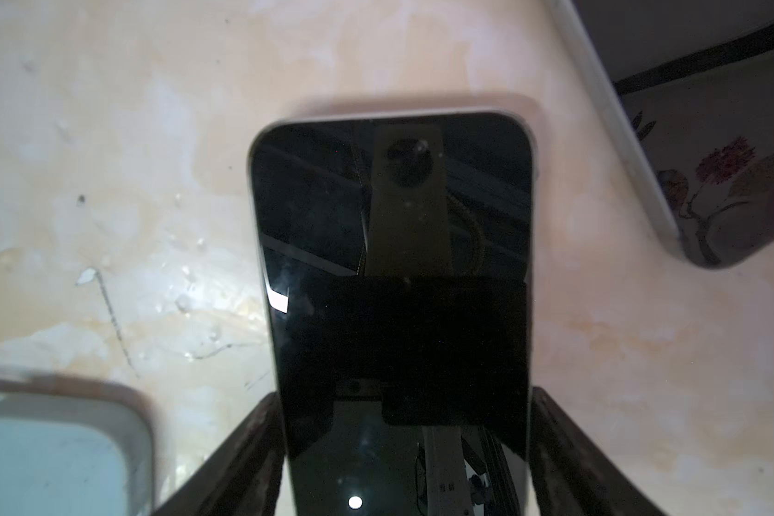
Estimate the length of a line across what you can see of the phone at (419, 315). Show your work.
True size ≈ 7.0 cm
Edges: (269, 315), (529, 315)
Size in pixels = 529 - 269 = 260 px
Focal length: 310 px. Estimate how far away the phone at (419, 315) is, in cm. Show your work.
Depth = focal length · true size / size in pixels = 310 · 7.0 / 260 = 8.3 cm
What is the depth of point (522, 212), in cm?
7.9
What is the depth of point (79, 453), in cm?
10.0
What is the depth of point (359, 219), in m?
0.080
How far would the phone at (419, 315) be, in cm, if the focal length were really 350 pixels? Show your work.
Depth = focal length · true size / size in pixels = 350 · 7.0 / 260 = 9.4 cm
